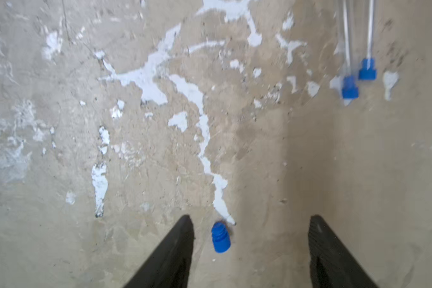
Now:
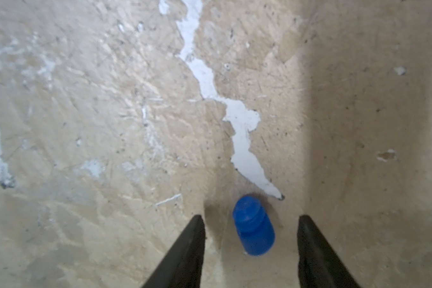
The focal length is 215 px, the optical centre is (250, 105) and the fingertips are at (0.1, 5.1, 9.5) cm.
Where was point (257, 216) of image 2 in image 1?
[222, 232]
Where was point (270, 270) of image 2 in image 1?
[226, 269]
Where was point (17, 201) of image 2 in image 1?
[99, 225]
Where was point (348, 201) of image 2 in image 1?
[267, 226]
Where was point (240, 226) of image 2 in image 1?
[214, 237]
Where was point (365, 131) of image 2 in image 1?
[273, 189]
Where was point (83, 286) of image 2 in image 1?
[112, 287]
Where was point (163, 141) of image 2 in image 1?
[182, 193]
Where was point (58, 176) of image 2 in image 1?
[126, 210]
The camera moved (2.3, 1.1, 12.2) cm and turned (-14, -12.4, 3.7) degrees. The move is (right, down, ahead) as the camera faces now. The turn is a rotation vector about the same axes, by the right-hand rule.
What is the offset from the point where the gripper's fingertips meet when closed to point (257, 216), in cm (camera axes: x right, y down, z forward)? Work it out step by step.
In image 1: (222, 232)
Lens distortion: small, but non-square pixels can throw off triangulation
Depth by eye ≈ 9.3 cm
Right of the camera ≈ 0.3 cm
Down from the camera ≈ 4.5 cm
From the fingertips = (right, down, depth) - fingertips = (0.3, 4.5, 9.3) - (0.1, 5.1, 9.5) = (0.2, -0.6, -0.2) cm
Between the fingers? yes
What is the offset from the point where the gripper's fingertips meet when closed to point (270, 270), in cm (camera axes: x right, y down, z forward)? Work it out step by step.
In image 1: (226, 269)
Lens distortion: small, but non-square pixels can throw off triangulation
Depth by eye ≈ 12.1 cm
Right of the camera ≈ 1.1 cm
Down from the camera ≈ 8.7 cm
From the fingertips = (right, down, depth) - fingertips = (1.1, 8.7, 12.1) - (0.1, 5.1, 9.5) = (1.0, 3.6, 2.6) cm
Between the fingers? no
